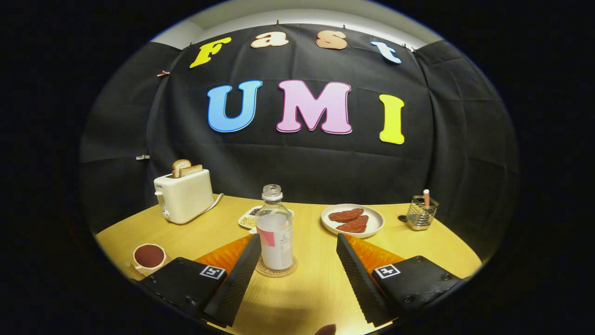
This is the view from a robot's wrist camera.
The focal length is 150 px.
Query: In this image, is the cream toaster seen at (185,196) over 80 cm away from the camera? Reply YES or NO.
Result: NO.
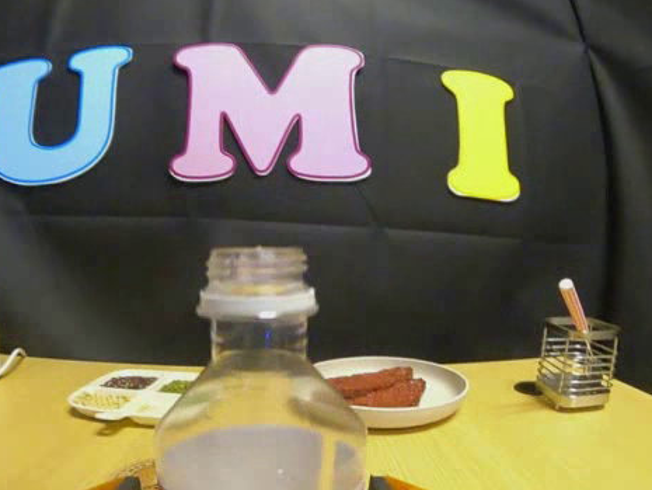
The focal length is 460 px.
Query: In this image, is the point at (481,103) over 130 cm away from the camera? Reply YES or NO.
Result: NO.
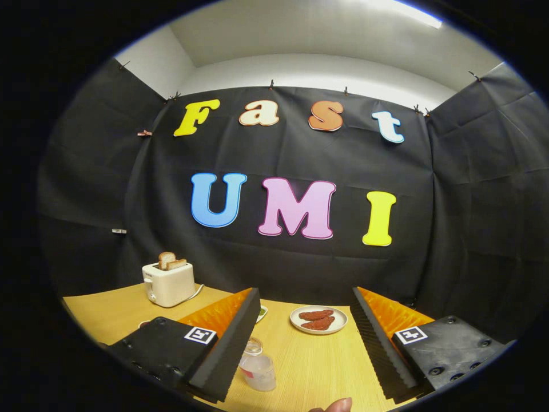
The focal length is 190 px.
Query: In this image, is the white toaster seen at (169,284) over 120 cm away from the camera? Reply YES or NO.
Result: NO.
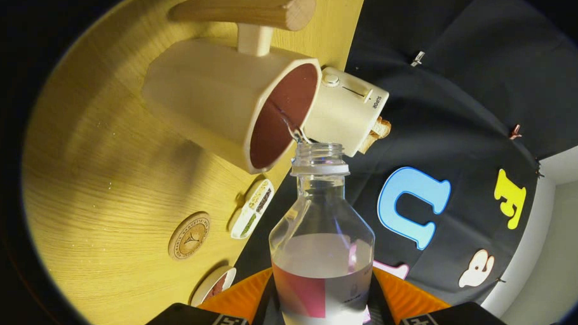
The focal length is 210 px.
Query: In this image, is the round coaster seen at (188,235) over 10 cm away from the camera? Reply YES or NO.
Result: YES.
